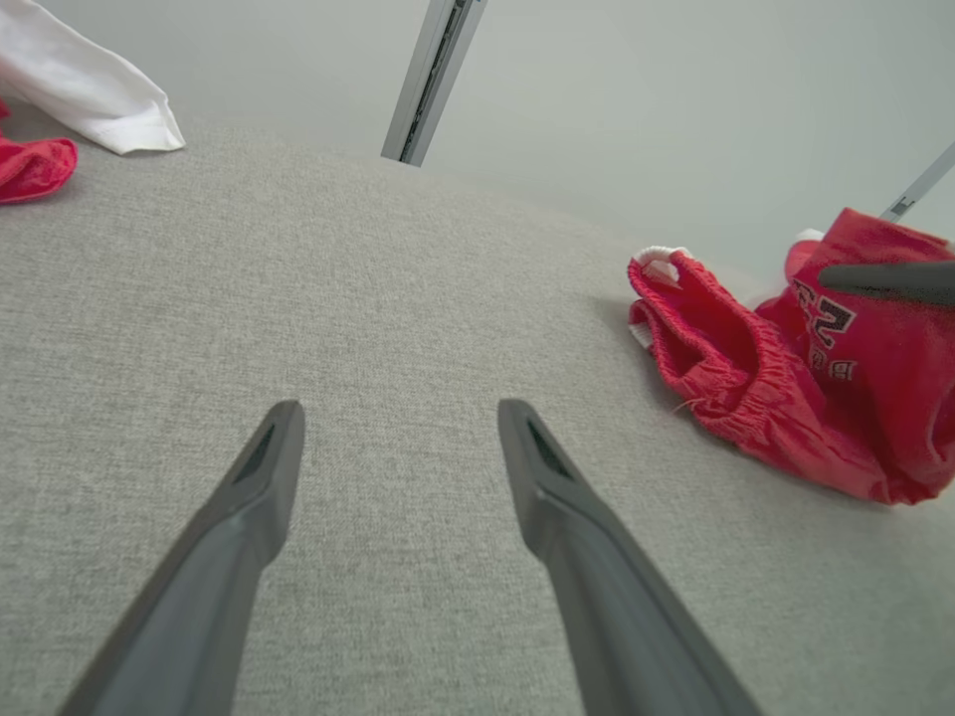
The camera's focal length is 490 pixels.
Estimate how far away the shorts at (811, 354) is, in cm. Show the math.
Physical size ≈ 12.8 cm
Edges: (811, 233), (813, 483)
Apparent size = sqrt((813 - 811)^2 + (483 - 233)^2) = 250 px
Distance = focal length * physical size / apparent size = 490 * 12.8 / 250 = 25.1 cm
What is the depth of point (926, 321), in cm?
20.5
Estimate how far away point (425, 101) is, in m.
0.711
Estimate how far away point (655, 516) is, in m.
0.198
